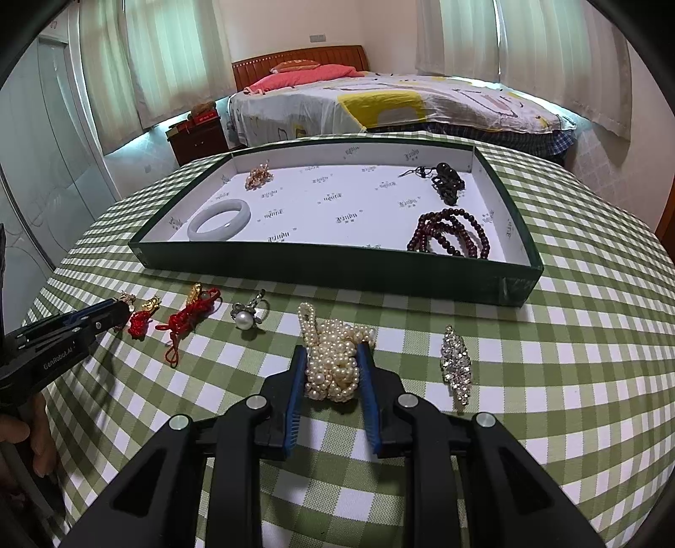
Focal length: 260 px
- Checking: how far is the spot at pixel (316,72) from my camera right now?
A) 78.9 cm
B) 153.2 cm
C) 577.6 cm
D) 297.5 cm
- B)
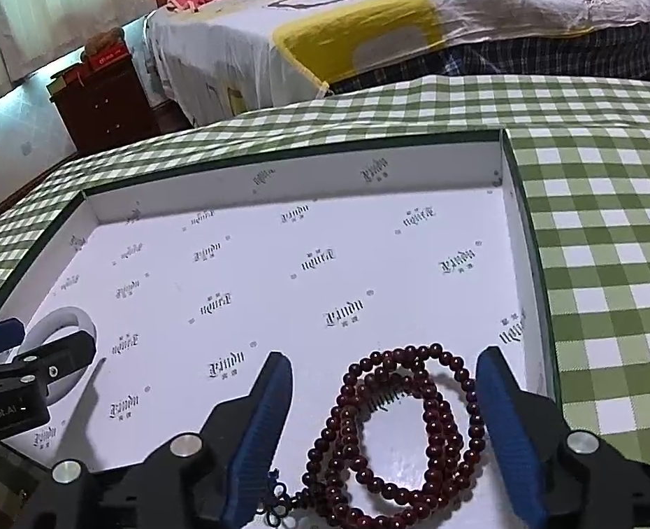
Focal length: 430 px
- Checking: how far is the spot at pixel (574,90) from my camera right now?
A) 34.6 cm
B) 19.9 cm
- A)
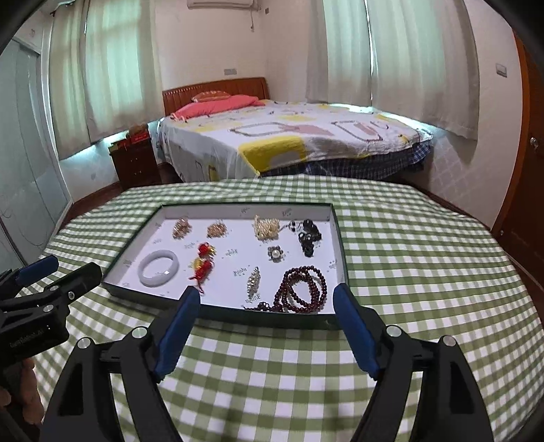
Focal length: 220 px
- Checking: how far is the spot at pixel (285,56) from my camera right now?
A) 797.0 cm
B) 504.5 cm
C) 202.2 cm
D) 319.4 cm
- C)
